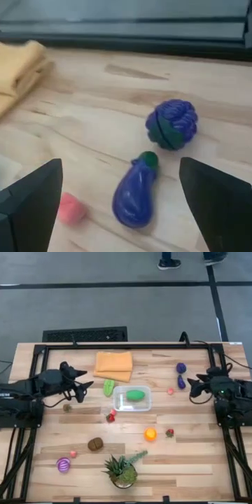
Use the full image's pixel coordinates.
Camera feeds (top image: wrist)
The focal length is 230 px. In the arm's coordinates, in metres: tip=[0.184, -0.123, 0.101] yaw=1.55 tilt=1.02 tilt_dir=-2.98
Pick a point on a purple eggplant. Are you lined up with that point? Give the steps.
Purple eggplant: pixel (134, 193)
Spot straight below the gripper: (148, 221)
Offset right in the picture ≈ -0.008 m
Offset up in the picture ≈ 0.022 m
Picture right, in the arm's axes = (cos(yaw), sin(yaw)) = (cos(1.55), sin(1.55)) = (0.021, 1.000)
Picture up, in the arm's axes = (-sin(yaw), cos(yaw)) = (-1.000, 0.021)
Move = offset right × picture right + offset up × picture up = -0.008 × (0.021, 1.000) + 0.022 × (-1.000, 0.021) = (-0.022, -0.008) m
Goal = tip + move = (0.184, -0.123) + (-0.022, -0.008) = (0.162, -0.131) m
Distance to move = √((-0.022)² + (-0.008)²) = 0.023 m
Lined up (within 0.02 m)? 0.023 ≥ 0.02, so no
